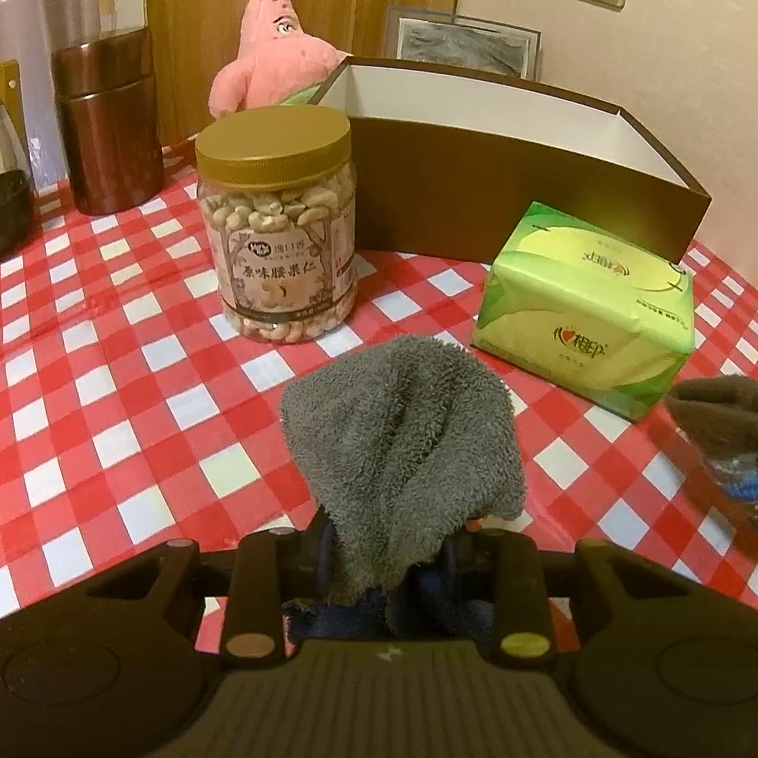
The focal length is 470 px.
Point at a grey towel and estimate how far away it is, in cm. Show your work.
Location: (399, 434)
Edge pixels: (309, 488), (514, 432)
Apparent size = √((514 - 309)² + (488 - 432)²) = 213 px
Physical size ≈ 5.9 cm
Distance from the camera = focal length × physical size / apparent size = 470 × 5.9 / 213 = 13.0 cm
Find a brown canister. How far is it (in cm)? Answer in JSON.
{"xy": [105, 86], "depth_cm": 30.6}
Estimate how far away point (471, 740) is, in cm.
4.1
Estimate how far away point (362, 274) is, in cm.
36.3
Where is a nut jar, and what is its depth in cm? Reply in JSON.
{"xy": [276, 174], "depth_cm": 21.9}
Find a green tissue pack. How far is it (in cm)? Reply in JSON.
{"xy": [580, 307], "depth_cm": 25.2}
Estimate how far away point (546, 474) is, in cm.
26.5
